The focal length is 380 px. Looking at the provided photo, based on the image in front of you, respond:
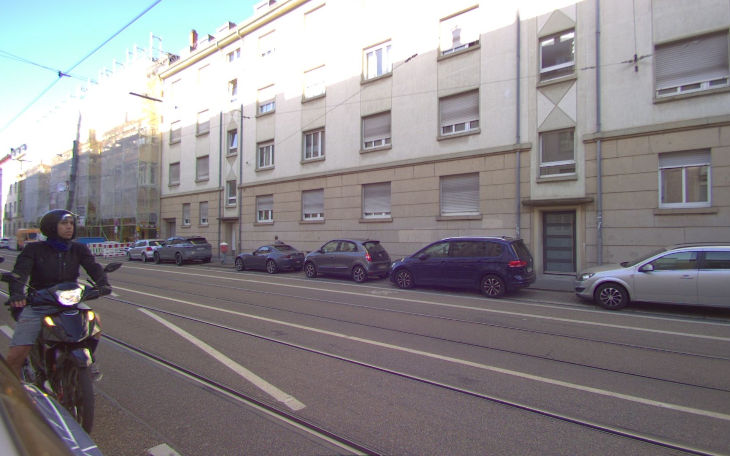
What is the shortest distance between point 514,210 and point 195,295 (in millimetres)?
10876

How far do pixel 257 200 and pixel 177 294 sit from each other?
551 inches

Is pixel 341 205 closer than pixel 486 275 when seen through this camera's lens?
No

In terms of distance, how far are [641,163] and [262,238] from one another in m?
18.5

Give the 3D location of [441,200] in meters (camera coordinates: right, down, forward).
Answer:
(3.44, -1.08, 15.76)

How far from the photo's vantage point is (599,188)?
39.9 feet

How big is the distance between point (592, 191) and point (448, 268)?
18.5ft

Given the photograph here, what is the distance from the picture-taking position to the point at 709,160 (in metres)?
10.7

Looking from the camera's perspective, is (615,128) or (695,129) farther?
(615,128)

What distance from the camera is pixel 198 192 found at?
27357mm

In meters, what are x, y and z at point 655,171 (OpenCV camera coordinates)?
(8.84, -1.61, 11.32)

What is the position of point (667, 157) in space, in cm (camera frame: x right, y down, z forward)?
(919, -199, 1131)

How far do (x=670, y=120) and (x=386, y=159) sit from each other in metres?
10.1

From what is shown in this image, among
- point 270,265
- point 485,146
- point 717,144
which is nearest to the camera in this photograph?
point 717,144

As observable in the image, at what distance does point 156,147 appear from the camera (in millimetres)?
31366

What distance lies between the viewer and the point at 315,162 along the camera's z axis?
66.3 feet

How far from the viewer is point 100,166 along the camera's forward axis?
40.1 m

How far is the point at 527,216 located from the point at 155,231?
29.6 metres

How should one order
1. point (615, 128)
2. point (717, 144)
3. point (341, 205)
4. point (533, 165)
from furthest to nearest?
point (341, 205) → point (533, 165) → point (615, 128) → point (717, 144)

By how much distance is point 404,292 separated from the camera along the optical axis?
1123 cm

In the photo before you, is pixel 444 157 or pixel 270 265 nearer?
pixel 444 157

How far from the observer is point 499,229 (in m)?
14.1

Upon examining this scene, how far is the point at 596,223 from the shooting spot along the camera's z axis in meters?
12.2
